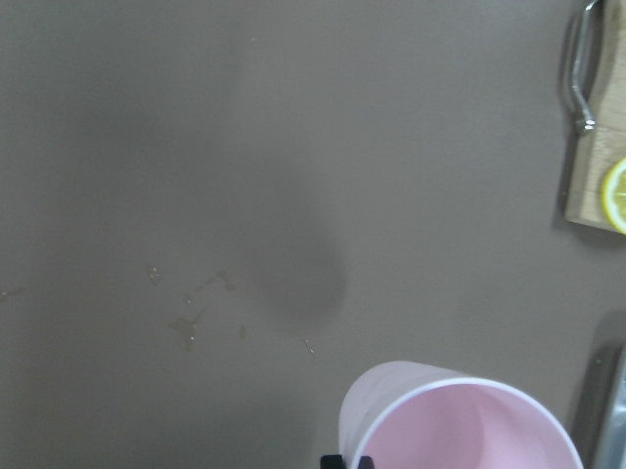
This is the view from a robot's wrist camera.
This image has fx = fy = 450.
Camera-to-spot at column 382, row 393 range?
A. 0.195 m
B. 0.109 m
A. 0.195 m
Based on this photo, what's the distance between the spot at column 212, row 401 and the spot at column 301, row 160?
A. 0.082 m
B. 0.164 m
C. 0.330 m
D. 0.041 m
B. 0.164 m
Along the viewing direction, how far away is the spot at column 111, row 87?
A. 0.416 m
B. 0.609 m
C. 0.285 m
C. 0.285 m
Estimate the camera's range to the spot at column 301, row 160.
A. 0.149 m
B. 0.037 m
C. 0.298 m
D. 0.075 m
C. 0.298 m
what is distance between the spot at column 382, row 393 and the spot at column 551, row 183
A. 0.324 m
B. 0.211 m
B. 0.211 m
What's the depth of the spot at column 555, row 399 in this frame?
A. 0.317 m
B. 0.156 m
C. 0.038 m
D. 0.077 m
A. 0.317 m
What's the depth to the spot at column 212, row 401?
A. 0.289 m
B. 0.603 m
A. 0.289 m
